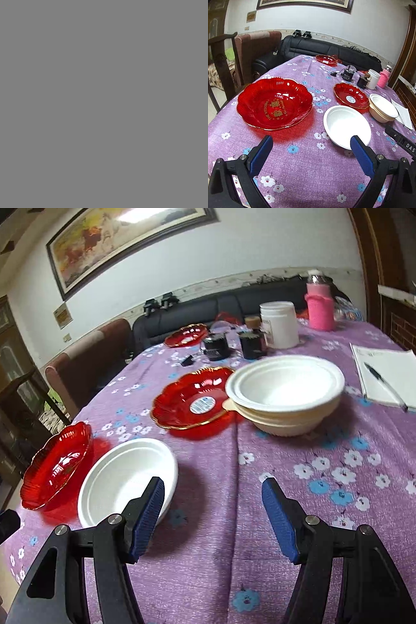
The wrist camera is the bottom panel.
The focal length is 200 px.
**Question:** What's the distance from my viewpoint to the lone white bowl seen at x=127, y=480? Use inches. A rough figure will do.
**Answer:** 10 inches

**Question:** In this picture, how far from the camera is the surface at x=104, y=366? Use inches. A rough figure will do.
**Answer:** 58 inches

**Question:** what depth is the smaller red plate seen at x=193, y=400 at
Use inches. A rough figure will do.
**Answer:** 14 inches

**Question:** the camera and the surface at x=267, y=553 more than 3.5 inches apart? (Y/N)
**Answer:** Y

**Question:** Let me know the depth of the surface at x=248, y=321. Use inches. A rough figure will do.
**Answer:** 15 inches

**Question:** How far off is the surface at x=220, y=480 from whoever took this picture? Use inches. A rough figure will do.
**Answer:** 8 inches

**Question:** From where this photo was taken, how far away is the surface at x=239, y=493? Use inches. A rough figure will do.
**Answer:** 8 inches

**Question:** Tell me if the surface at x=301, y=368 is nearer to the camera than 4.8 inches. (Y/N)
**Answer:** N

